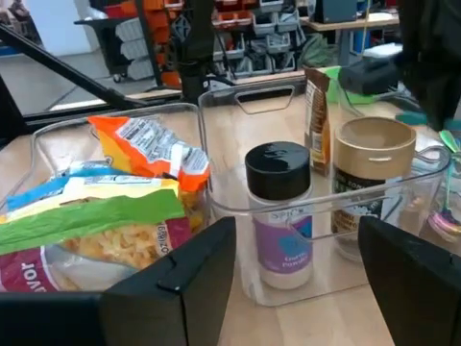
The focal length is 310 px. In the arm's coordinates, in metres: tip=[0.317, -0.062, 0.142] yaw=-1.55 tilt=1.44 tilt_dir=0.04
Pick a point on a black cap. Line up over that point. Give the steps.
Black cap: pixel (279, 173)
Where the gripper would land: below the picture
Error right in the picture ≈ -0.006 m
Error up in the picture ≈ 0.085 m
Picture right, in the arm's axes = (cos(yaw), sin(yaw)) = (cos(-1.55), sin(-1.55)) = (0.021, -1.000)
Picture up, in the arm's axes = (-sin(yaw), cos(yaw)) = (1.000, 0.021)
Move = error right × picture right + error up × picture up = -0.006 × (0.021, -1.000) + 0.085 × (1.000, 0.021) = (0.085, 0.008) m
New position = tip + move = (0.317, -0.062) + (0.085, 0.008) = (0.402, -0.054) m
Length of the move = √(0.085² + 0.008²) = 0.085 m
Lined up already (within 0.02 m)? 0.085 ≥ 0.02, so no
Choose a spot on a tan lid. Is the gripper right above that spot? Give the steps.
Tan lid: pixel (374, 159)
Where the gripper would land: below the picture
Error right in the picture ≈ 0.059 m
Error up in the picture ≈ 0.105 m
Picture right, in the arm's axes = (cos(yaw), sin(yaw)) = (cos(-1.55), sin(-1.55)) = (0.021, -1.000)
Picture up, in the arm's axes = (-sin(yaw), cos(yaw)) = (1.000, 0.021)
Move = error right × picture right + error up × picture up = 0.059 × (0.021, -1.000) + 0.105 × (1.000, 0.021) = (0.106, -0.057) m
New position = tip + move = (0.317, -0.062) + (0.106, -0.057) = (0.423, -0.119) m
Length of the move = √(0.106² + (-0.057)²) = 0.120 m
Lined up (within 0.02 m)? 0.120 ≥ 0.02, so no
